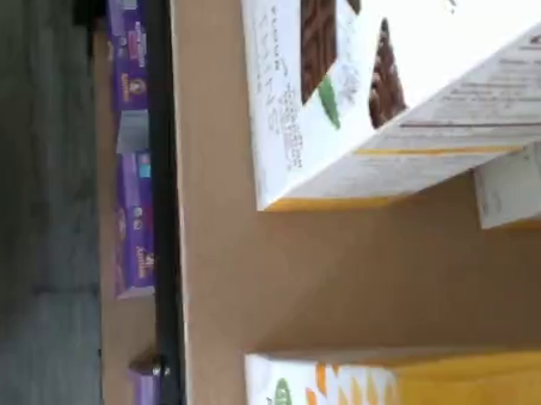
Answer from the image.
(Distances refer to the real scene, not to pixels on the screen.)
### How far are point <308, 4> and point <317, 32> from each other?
1.1 cm

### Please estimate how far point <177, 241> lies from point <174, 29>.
8.4 cm

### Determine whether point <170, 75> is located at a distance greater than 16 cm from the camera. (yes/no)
yes

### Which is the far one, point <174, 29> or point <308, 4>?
point <174, 29>

